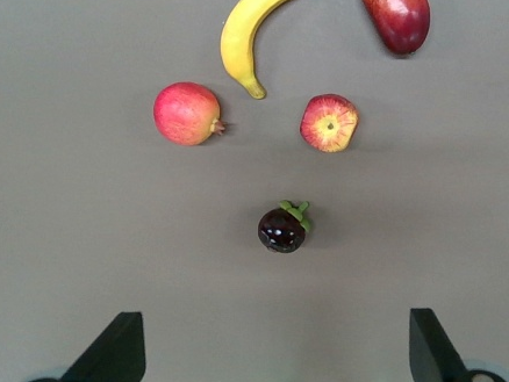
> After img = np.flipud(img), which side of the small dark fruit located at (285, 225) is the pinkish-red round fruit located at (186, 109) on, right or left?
left
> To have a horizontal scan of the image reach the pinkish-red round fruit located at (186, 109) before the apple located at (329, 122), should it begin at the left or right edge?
left
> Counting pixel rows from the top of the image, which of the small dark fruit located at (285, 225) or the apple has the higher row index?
the small dark fruit
